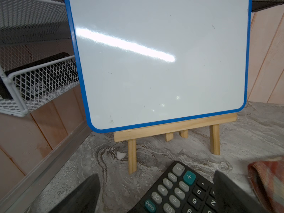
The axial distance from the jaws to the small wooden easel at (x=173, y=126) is 4.1 inches.
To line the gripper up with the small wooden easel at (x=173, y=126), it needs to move 1.1 inches to the right.
